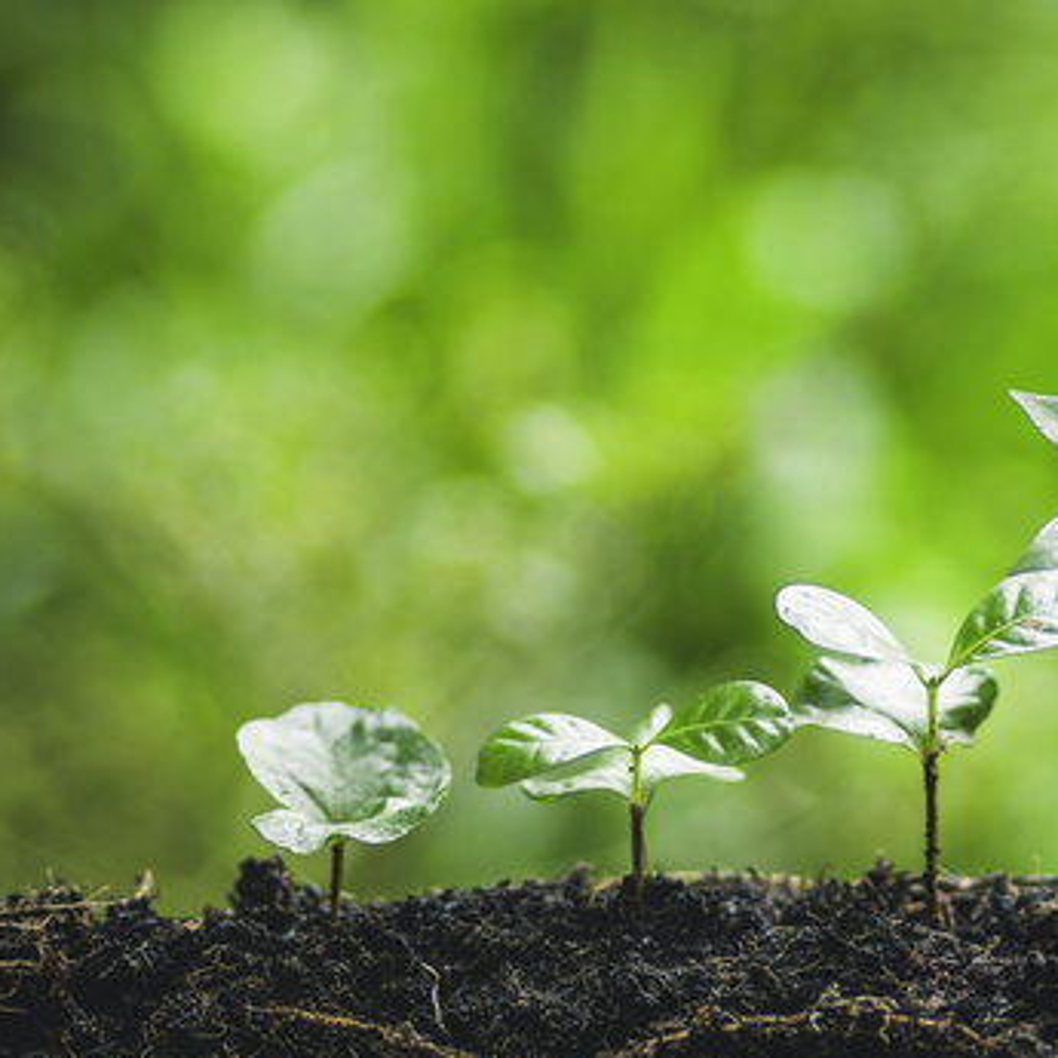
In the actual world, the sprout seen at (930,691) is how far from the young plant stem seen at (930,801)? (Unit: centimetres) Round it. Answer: 2cm
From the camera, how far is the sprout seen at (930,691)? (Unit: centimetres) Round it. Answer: 40cm
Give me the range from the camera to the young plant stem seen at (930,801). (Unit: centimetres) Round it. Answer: 39cm
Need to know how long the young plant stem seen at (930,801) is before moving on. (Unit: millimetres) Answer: 45mm
